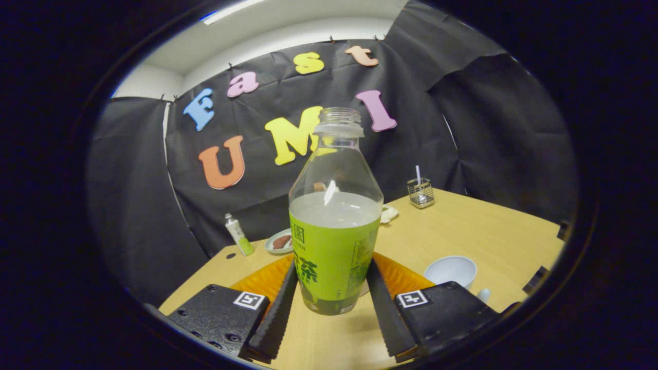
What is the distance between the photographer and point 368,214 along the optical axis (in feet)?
0.31

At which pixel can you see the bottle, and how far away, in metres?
(334, 226), 0.088 metres

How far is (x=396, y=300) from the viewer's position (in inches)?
2.45

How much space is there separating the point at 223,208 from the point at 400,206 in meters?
0.88

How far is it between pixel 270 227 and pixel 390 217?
0.57 m

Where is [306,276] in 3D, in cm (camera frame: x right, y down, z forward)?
(-2.0, 7.4, 10.3)

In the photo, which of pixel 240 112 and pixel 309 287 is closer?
pixel 309 287

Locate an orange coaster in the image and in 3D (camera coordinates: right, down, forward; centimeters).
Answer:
(267, 280), at (-4.6, 7.3, 9.1)

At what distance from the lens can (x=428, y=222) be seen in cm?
44.6

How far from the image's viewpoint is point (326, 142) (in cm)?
10.3

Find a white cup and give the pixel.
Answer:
(451,270)

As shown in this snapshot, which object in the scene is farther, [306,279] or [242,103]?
[242,103]

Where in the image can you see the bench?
(478, 231)

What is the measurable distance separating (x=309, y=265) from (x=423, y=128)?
0.97m

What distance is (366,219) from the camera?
93 millimetres

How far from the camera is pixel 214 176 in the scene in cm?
73.2

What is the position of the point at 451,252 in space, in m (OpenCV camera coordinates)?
(0.261, 0.163, 0.270)

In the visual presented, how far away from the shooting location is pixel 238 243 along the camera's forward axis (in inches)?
21.46

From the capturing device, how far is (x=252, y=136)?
0.76 m

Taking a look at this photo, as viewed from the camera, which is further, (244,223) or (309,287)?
(244,223)

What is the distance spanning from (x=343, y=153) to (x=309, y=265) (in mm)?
87
